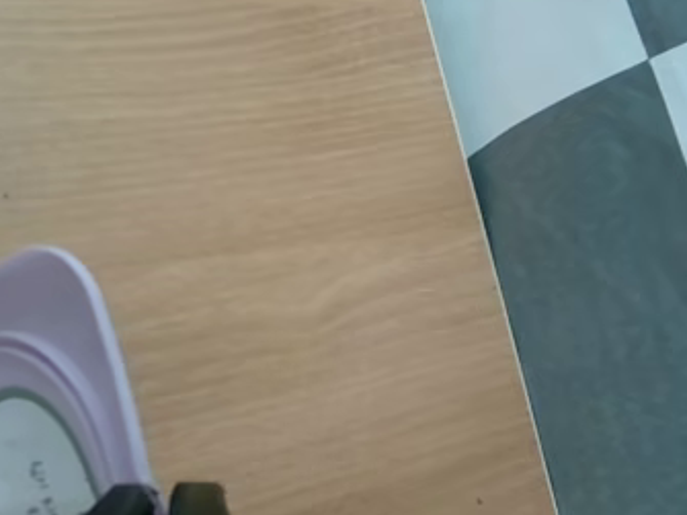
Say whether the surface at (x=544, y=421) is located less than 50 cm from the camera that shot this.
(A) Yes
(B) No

A

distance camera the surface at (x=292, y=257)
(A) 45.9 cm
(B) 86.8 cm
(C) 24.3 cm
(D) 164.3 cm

C

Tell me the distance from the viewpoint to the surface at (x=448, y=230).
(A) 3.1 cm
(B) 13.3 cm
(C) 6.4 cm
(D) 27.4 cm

D

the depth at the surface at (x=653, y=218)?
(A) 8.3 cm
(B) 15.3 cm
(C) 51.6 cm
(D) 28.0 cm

D

